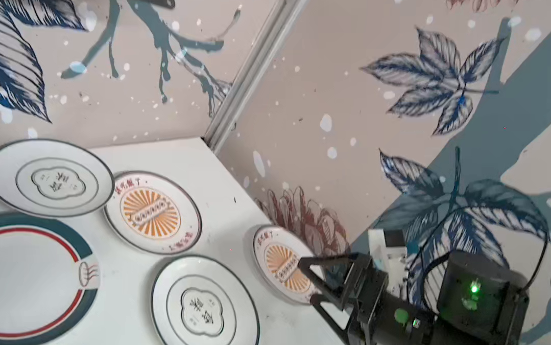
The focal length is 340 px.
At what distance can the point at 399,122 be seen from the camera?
2.228 feet

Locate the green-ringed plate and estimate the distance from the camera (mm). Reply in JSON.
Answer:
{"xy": [12, 281], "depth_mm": 384}

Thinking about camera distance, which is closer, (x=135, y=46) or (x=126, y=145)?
(x=135, y=46)

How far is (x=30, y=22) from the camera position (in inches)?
16.76

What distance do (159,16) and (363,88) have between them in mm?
406

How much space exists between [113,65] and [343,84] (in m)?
0.448

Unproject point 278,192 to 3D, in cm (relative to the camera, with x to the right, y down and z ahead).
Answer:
(0.2, 4.6, 85.3)

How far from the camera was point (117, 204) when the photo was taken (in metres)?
0.555

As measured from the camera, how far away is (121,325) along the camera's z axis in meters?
0.434

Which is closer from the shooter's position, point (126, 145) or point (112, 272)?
point (112, 272)

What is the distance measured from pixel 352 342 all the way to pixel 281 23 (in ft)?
2.003

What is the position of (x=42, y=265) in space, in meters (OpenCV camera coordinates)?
(-0.306, 0.113, 0.418)

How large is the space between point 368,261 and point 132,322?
31.4 centimetres

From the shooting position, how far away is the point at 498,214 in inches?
24.43

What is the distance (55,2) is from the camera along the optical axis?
1.426 feet

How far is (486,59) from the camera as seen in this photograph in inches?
23.39

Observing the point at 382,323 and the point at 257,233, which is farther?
the point at 257,233

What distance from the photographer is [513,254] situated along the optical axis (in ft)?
2.033
